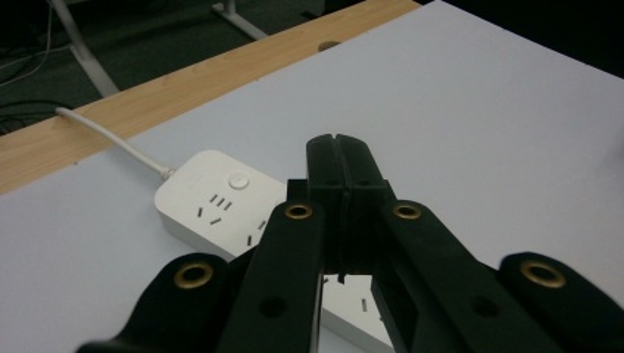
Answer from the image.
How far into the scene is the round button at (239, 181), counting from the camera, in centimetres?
About 24.3 centimetres from the camera.
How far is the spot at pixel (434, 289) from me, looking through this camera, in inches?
That's 2.2 inches.
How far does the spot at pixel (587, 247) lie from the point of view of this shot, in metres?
Looks like 0.270 metres.
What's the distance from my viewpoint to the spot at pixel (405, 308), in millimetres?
About 70 millimetres from the camera.
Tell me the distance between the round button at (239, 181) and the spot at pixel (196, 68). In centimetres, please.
24.3 centimetres
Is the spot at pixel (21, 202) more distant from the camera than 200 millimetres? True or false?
true
